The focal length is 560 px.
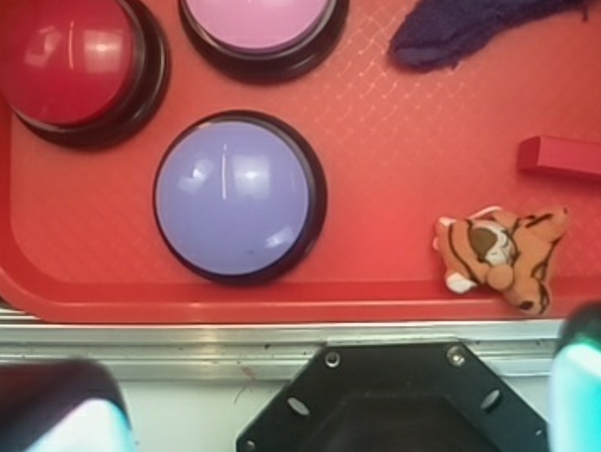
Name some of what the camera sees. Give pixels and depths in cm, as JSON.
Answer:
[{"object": "tray", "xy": [357, 269], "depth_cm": 29.0}]

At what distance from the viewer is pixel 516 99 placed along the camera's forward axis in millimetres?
281

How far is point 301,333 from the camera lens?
286 millimetres

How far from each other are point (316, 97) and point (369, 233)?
7.5 cm

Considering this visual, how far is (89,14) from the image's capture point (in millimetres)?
262

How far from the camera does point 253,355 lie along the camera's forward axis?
0.294 m

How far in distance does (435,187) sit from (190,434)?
0.602 feet

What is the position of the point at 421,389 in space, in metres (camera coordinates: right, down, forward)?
(0.058, 0.079, 0.269)

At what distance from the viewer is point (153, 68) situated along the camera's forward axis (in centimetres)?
27.6

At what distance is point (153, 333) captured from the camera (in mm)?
296

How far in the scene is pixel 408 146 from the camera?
285mm

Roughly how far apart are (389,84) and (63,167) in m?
0.177

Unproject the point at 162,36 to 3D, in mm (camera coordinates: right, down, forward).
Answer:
(-71, -96, 283)

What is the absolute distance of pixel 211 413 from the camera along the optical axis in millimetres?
305

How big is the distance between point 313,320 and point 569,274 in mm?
135
